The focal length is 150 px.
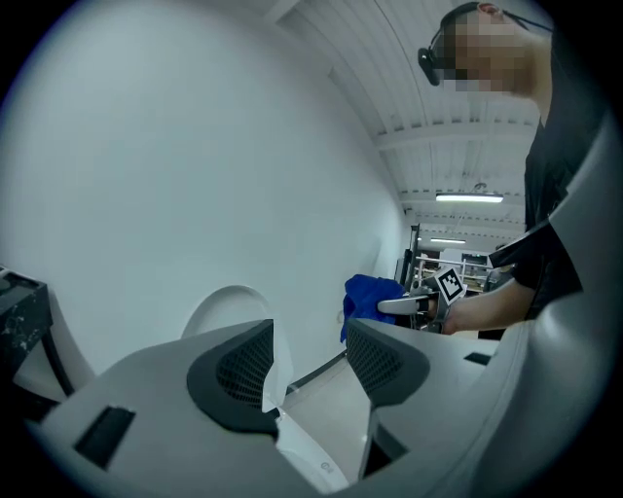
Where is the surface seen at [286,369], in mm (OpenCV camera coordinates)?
(-107, 524, 528)

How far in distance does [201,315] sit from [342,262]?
2.665ft

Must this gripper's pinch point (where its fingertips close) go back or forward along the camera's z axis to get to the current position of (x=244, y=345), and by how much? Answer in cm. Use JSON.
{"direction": "back", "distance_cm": 4.8}

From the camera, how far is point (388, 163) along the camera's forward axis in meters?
1.652

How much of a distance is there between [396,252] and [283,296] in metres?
2.137

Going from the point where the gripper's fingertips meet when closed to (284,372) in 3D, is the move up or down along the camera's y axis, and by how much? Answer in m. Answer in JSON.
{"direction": "down", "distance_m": 0.480}

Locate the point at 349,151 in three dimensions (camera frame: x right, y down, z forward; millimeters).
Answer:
(298, -756, 997)

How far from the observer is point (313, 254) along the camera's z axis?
75.3 centimetres

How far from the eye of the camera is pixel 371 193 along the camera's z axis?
1292 mm

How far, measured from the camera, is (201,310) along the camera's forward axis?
31.6 cm

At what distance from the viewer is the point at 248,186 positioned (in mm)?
481

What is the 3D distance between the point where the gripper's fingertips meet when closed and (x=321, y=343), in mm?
941

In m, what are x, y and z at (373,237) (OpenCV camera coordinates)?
(0.595, -0.104, 1.349)

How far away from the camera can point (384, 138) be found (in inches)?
49.40

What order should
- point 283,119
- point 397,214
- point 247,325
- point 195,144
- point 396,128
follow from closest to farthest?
point 247,325, point 195,144, point 283,119, point 396,128, point 397,214

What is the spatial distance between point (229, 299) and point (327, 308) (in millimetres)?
635

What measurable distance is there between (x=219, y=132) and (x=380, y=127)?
1.555m

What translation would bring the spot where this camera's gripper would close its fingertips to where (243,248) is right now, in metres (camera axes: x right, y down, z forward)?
(-0.240, -0.054, 0.369)

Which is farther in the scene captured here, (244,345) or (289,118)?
(289,118)

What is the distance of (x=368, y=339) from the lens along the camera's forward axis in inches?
2.78

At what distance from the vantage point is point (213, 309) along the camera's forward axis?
352 millimetres

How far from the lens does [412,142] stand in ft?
3.634

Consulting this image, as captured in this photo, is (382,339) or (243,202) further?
(243,202)

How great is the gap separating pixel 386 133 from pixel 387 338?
188.3cm

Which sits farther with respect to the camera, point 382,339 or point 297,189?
point 297,189

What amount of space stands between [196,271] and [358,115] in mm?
1765

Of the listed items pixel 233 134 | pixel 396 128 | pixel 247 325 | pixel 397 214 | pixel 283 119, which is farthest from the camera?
pixel 397 214
